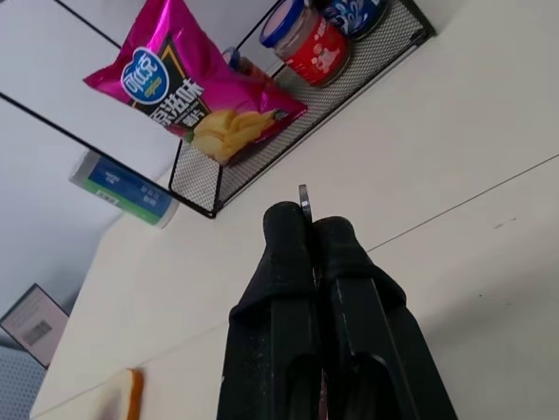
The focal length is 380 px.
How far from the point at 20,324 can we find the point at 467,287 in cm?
119.2

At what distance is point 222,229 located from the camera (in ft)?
1.34

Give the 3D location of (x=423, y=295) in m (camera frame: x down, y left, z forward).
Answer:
(0.045, -0.075, 0.199)

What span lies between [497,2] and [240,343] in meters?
0.31

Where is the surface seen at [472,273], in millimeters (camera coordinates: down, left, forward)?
(31, -94, 185)

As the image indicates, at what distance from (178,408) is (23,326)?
3.133ft

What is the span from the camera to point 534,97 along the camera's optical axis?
8.16 inches

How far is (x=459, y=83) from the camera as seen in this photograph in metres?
0.25

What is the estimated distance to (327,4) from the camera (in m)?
0.35

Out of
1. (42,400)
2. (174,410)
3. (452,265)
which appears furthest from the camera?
(42,400)

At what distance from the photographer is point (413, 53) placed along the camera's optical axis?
308mm

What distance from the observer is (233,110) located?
36.8cm

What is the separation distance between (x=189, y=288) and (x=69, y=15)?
40.4cm

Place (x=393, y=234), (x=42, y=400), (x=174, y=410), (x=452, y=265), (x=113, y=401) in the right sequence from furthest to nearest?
1. (x=42, y=400)
2. (x=113, y=401)
3. (x=174, y=410)
4. (x=393, y=234)
5. (x=452, y=265)

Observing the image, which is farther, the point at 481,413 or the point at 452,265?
the point at 452,265

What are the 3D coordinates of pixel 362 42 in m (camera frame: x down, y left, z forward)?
(-0.169, -0.084, 0.378)

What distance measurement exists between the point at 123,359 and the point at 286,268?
44.4cm

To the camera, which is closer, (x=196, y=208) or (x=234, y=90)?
(x=234, y=90)

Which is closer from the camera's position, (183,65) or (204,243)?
(183,65)

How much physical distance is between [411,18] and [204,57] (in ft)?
0.61

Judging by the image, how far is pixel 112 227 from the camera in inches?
31.50

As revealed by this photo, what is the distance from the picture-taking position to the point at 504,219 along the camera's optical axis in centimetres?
18.7

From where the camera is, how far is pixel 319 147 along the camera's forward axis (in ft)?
1.13
